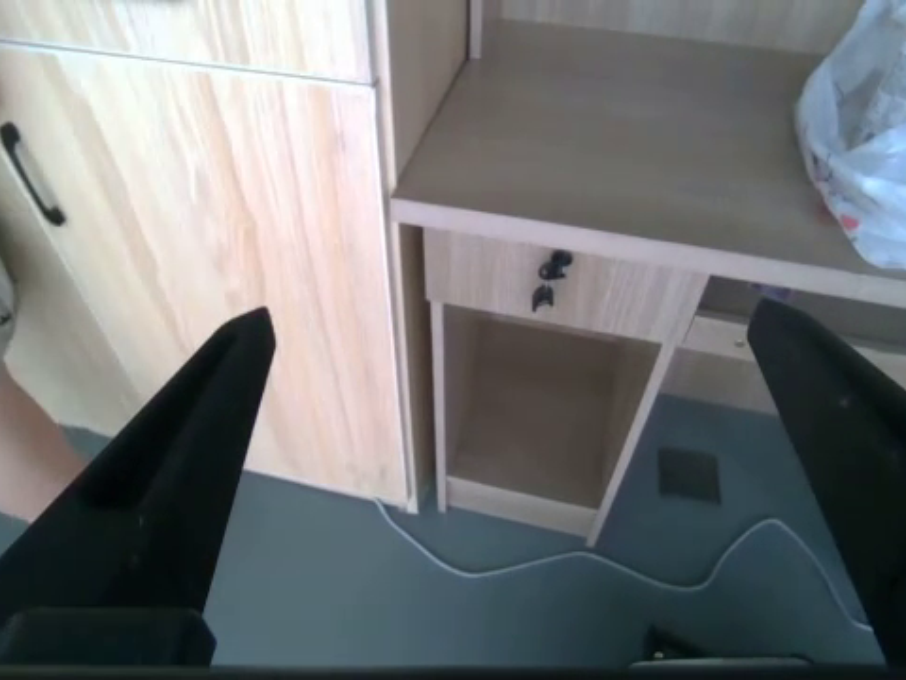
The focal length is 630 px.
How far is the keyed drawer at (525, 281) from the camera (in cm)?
63.5
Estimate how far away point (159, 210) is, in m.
0.669
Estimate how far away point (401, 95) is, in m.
0.562
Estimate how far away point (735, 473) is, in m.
1.123
